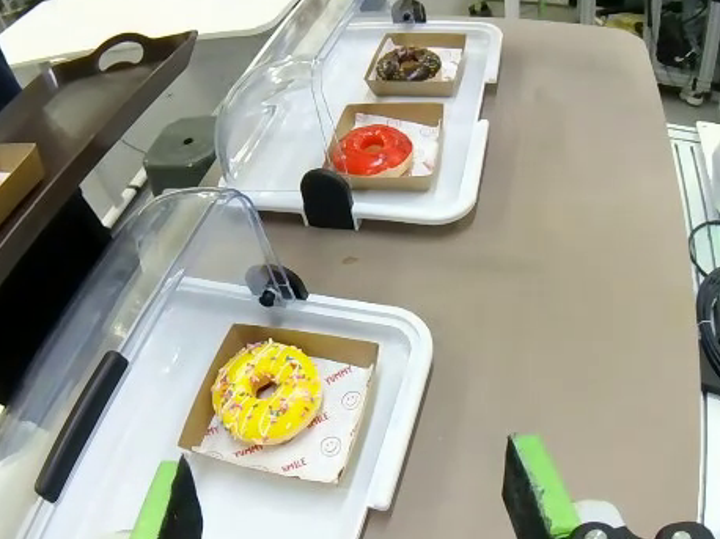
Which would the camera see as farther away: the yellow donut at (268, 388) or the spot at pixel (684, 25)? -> the spot at pixel (684, 25)
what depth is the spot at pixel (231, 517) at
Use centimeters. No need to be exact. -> 42 cm
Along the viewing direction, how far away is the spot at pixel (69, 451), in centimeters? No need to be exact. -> 27 cm
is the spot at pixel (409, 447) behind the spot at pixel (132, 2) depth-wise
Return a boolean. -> false
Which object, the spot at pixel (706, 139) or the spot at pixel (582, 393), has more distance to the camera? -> the spot at pixel (706, 139)
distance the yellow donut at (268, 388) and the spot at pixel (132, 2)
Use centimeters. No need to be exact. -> 129 cm
